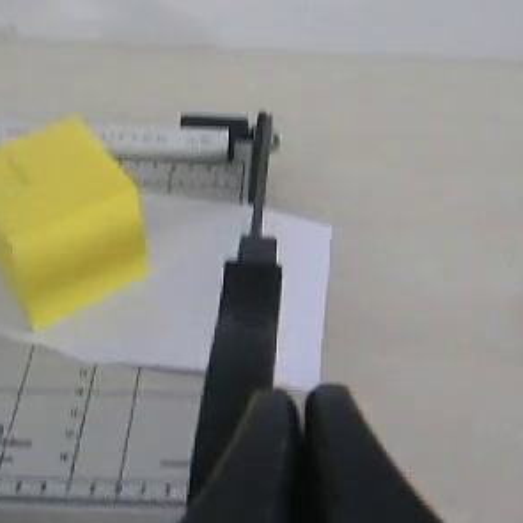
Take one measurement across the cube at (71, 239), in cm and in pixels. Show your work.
Actual size ~ 8.5 cm
Opposite edges: (20, 137), (102, 300)
Size in the image = sqrt((102 - 20)**2 + (300 - 137)**2) = 182 px
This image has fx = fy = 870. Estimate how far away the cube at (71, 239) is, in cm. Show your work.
Distance = focal length * actual size / size in the image = 870 * 8.5 / 182 = 40.6 cm
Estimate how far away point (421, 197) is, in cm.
52.6
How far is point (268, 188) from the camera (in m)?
0.528
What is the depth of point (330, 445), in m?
0.097
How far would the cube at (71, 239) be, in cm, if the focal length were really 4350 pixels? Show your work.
Distance = focal length * actual size / size in the image = 4350 * 8.5 / 182 = 203.2 cm
